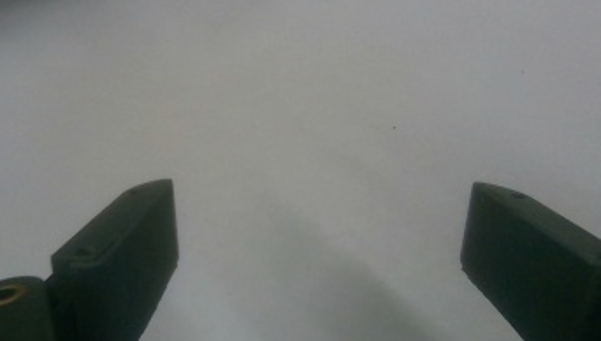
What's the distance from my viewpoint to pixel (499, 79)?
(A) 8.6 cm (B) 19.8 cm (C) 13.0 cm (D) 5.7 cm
(B)
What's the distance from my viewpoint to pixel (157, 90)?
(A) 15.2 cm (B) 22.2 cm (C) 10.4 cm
(B)
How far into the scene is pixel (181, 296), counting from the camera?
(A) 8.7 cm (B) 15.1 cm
(B)
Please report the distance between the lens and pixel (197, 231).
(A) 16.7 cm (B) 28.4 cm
(A)
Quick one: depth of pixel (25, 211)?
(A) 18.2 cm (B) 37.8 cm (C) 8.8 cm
(A)
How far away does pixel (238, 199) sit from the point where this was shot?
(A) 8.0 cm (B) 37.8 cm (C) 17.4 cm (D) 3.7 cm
(C)
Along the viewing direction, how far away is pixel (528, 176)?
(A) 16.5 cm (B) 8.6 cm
(A)
